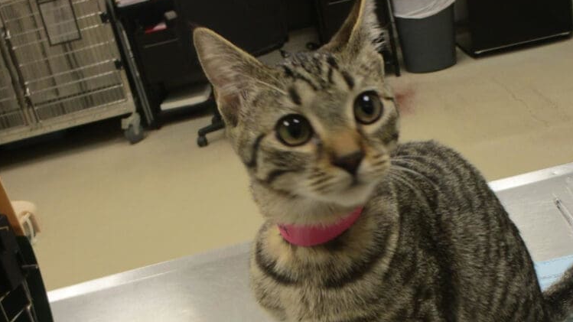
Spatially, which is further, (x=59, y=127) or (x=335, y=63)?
(x=59, y=127)

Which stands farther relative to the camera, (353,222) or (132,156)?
(132,156)

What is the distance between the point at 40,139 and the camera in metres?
3.89

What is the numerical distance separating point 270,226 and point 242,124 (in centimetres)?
17

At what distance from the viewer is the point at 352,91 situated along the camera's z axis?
29.2 inches

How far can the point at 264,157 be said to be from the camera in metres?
0.74

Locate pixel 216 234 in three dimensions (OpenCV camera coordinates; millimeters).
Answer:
(-284, 296, 2377)

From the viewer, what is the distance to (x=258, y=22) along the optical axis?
290cm

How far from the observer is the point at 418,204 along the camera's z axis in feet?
2.86

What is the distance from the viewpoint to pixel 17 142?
3858 millimetres

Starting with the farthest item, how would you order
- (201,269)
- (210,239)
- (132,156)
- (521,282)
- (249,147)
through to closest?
(132,156) > (210,239) > (201,269) > (521,282) > (249,147)

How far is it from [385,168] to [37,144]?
3635 millimetres

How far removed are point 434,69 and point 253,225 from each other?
1710 millimetres

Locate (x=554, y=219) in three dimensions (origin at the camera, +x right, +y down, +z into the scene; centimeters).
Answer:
(50, 11, 111)

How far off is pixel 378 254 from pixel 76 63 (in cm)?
310

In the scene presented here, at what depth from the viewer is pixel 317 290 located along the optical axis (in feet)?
2.57

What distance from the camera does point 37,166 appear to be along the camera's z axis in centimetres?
355

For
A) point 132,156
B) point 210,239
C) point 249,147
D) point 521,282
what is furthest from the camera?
point 132,156

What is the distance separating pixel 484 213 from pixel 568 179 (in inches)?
13.5

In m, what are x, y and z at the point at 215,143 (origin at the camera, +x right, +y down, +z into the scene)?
(-0.39, -0.10, 3.22)

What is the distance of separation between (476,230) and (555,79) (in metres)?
2.34

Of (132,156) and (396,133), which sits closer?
(396,133)

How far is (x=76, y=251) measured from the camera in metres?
2.51
